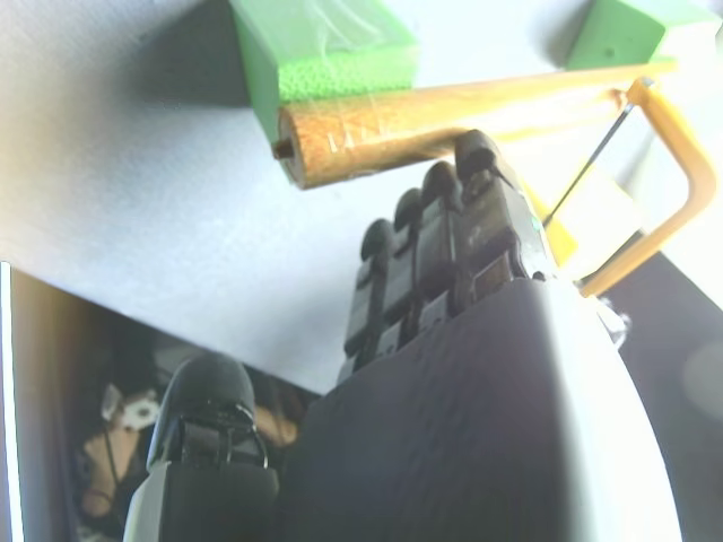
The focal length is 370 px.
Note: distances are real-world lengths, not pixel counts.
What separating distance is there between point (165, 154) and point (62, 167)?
0.149ft

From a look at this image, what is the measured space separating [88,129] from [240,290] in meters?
0.145

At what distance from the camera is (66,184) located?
0.180 m

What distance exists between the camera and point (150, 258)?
23.2cm

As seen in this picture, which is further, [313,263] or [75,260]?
[313,263]

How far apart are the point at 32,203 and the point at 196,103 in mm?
95

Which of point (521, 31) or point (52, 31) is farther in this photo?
point (521, 31)

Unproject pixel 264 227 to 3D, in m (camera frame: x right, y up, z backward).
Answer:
(-0.083, 0.042, -0.255)

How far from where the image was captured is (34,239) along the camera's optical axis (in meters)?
0.192

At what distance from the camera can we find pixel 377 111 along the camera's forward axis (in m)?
0.122

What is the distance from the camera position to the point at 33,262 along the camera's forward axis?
0.201 meters

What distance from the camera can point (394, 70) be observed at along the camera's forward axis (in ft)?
0.416

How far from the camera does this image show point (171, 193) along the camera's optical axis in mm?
207

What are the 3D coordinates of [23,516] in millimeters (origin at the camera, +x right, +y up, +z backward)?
(-291, -183, -286)

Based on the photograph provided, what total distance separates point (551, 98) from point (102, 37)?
0.609 ft

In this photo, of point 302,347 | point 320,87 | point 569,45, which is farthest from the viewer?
point 302,347

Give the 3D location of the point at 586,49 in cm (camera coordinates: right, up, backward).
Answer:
(14.0, 16.8, -25.8)

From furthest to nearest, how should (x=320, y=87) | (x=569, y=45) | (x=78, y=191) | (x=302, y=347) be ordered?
(x=302, y=347)
(x=569, y=45)
(x=78, y=191)
(x=320, y=87)

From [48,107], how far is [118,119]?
2.6cm

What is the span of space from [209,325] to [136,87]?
0.618ft

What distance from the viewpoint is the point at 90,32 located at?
0.143 metres

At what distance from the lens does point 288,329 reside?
0.363 metres
